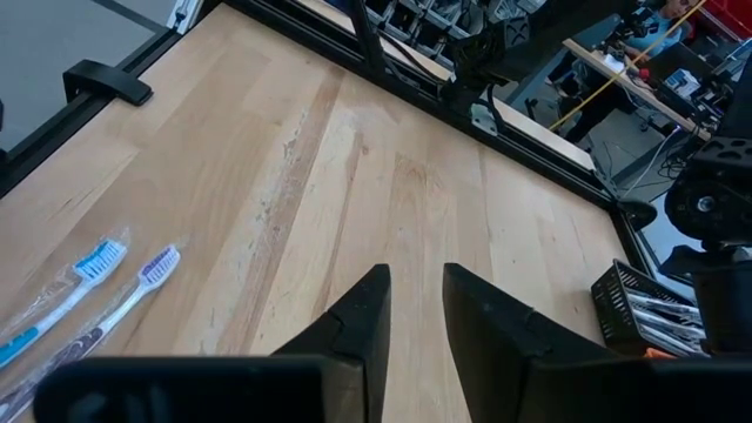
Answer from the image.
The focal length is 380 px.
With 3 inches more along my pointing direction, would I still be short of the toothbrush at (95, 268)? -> Yes
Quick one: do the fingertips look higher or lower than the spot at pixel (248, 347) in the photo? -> Higher
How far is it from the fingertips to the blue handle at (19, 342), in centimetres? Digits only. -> 23.1
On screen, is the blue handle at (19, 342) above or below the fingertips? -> Below
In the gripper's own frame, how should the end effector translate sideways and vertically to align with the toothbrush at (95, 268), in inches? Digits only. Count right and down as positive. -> -7.5, 2.4
